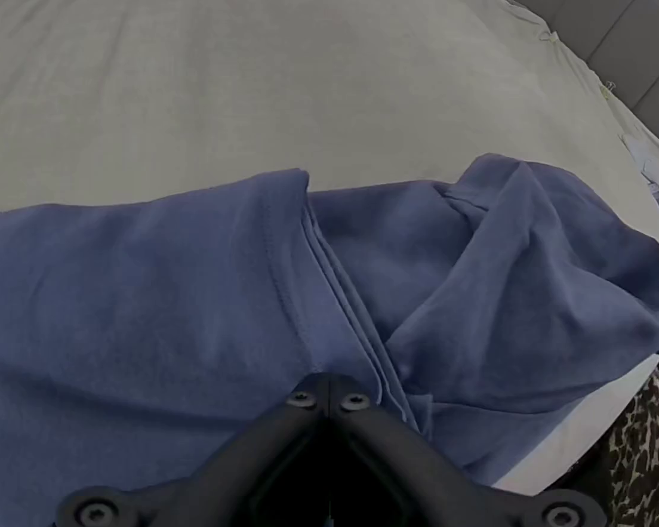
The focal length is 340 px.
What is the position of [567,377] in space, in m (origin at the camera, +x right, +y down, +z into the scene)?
(0.110, 0.056, 0.128)

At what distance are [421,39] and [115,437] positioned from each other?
436 mm

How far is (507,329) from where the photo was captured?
12.9cm

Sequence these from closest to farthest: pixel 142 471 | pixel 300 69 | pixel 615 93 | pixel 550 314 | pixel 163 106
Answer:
pixel 142 471 → pixel 550 314 → pixel 163 106 → pixel 300 69 → pixel 615 93

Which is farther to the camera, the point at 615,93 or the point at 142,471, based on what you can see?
the point at 615,93

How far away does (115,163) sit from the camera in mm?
147

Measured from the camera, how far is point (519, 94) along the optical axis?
0.336m

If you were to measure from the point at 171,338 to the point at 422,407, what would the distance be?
99 millimetres

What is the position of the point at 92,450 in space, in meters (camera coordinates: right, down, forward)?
(-0.086, 0.072, 0.093)

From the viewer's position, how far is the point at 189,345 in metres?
0.116

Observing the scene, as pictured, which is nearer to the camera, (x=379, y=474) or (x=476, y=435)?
(x=379, y=474)

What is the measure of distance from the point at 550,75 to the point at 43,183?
0.637m

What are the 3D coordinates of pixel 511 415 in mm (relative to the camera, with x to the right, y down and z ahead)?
(83, 72, 132)

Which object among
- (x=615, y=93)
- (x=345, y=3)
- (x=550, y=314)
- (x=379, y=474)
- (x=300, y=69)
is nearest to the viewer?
(x=379, y=474)

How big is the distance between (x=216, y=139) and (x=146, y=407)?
14.0 centimetres

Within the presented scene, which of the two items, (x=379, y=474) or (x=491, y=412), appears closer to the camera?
(x=379, y=474)

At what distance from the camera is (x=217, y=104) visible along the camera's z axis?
0.186m

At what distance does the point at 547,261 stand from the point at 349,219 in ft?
0.302

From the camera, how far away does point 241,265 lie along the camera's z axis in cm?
12.3

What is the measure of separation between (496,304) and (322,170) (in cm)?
11.6

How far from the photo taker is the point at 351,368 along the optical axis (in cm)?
11.4

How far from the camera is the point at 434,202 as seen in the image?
152mm

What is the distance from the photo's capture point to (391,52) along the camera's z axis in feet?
0.928
